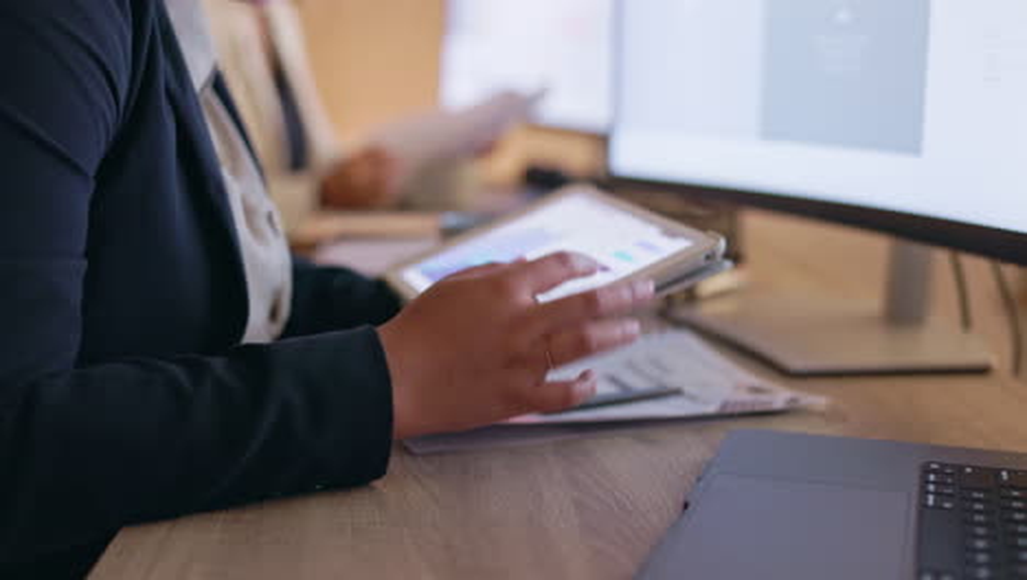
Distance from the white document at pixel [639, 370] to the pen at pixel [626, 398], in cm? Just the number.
6.7
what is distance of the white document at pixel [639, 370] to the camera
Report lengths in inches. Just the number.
41.1
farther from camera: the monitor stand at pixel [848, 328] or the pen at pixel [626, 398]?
monitor stand
